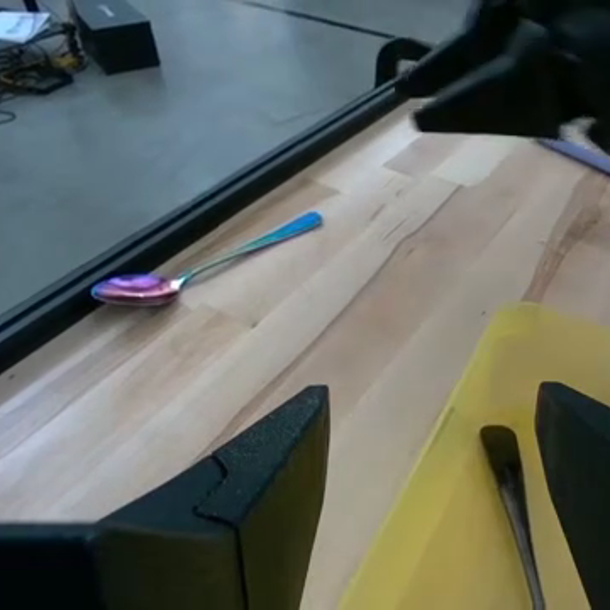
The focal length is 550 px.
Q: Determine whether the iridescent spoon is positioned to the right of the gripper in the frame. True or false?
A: False
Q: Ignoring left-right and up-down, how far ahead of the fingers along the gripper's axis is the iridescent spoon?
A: 24.0 cm
